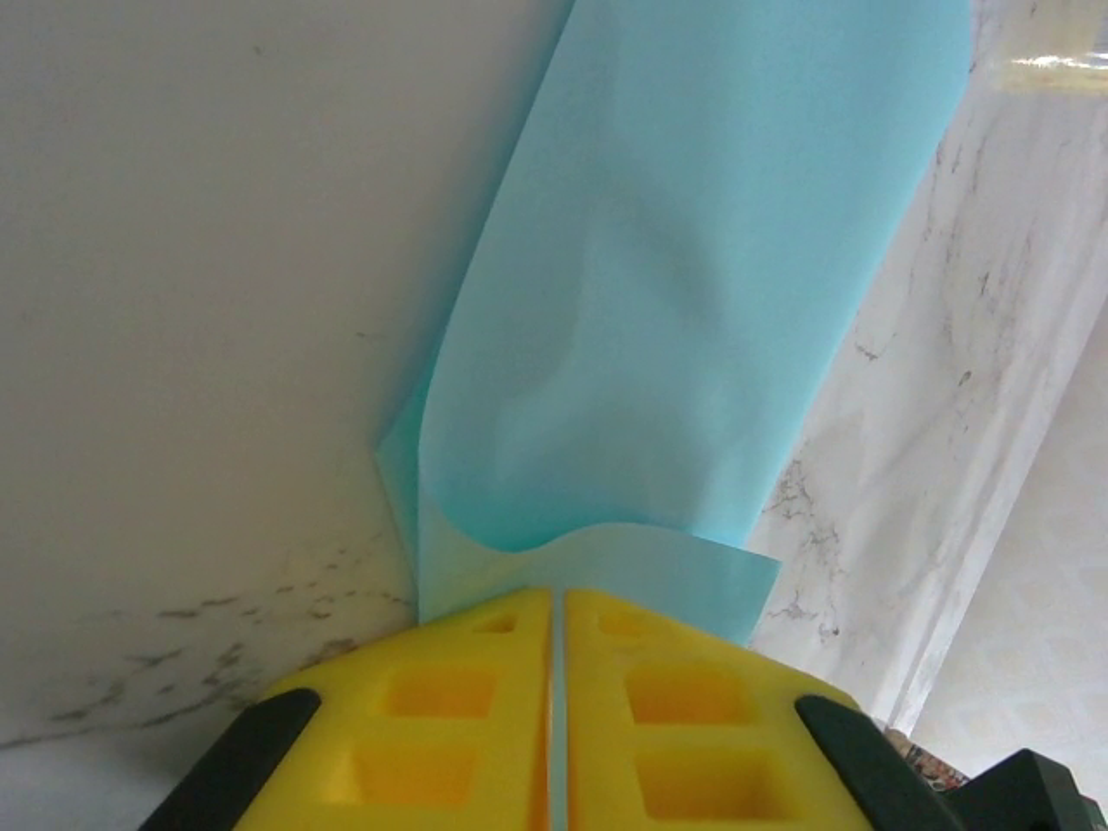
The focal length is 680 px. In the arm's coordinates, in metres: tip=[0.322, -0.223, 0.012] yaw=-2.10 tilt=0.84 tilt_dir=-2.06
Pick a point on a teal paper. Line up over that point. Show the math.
Teal paper: at (721, 156)
Where the gripper would land: (545, 615)
Error right in the image ≈ 0.030 m
Error up in the image ≈ 0.060 m
Image right, in the arm's axes = (cos(yaw), sin(yaw)) = (cos(-2.10), sin(-2.10)) = (-0.505, -0.863)
Image up, in the arm's axes = (-sin(yaw), cos(yaw)) = (0.863, -0.505)
Move = error right · image right + error up · image up = 0.030 · (-0.505, -0.863) + 0.060 · (0.863, -0.505) = (0.037, -0.056) m
Goal = tip + move = (0.322, -0.223) + (0.037, -0.056) = (0.359, -0.279) m
Distance to move = √(0.037² + (-0.056)²) = 0.067 m
Lined up to begin with (within 0.02 m)? 0.067 ≥ 0.02, so no
